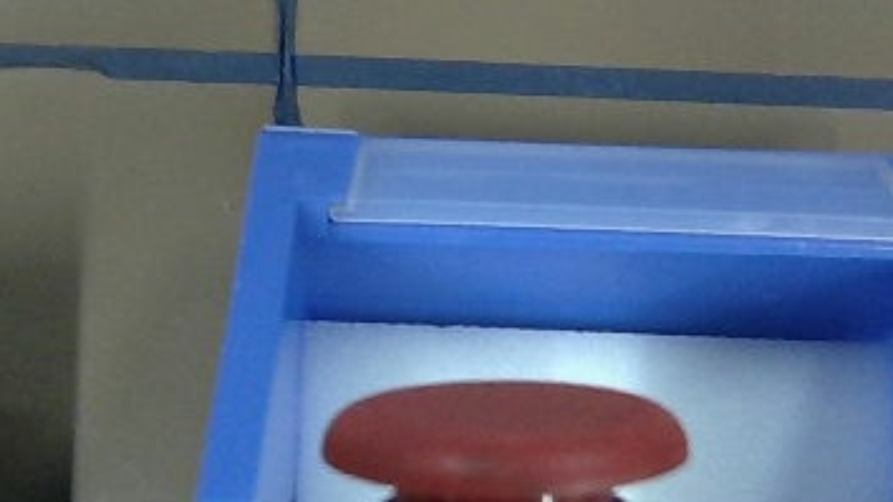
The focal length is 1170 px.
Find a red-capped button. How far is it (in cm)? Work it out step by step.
Location: (485, 460)
Edge pixels: (329, 461), (684, 461)
Size in pixels = 684 - 329 = 355 px
True size ≈ 4.4 cm
Depth = focal length * true size / size in pixels = 1170 * 4.4 / 355 = 14.5 cm
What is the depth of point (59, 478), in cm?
36.2
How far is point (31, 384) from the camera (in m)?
0.362
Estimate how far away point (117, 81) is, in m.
0.364
